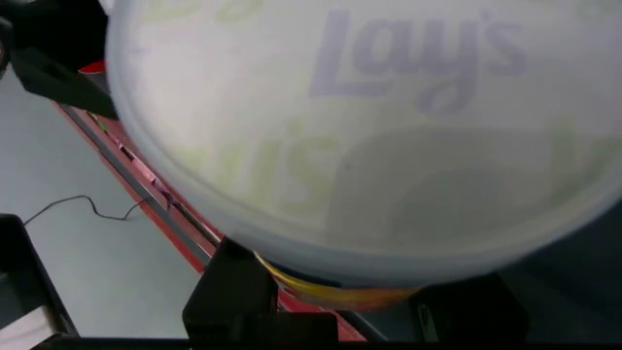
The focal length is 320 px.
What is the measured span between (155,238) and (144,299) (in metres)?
0.233

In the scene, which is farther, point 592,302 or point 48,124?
point 48,124

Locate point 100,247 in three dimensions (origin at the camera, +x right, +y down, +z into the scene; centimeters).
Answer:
(-83.6, 29.2, 126.7)

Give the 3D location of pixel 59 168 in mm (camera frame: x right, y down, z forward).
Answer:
(-1150, -27, 1457)

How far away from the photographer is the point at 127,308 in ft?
3.700

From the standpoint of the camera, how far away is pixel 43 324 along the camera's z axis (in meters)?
0.451

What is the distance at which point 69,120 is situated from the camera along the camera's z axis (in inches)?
60.46

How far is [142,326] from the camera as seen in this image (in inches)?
43.04

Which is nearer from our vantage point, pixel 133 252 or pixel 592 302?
pixel 592 302

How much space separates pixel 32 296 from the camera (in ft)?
1.563

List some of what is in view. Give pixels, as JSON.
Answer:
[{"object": "lid", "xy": [368, 126]}]

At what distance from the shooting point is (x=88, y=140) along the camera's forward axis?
1483mm

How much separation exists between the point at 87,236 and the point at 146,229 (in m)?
0.246

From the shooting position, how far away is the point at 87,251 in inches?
49.73

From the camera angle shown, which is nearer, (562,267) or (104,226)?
(562,267)

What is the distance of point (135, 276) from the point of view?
1.188 m

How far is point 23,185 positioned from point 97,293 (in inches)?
26.56

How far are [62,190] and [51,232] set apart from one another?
19.8 cm
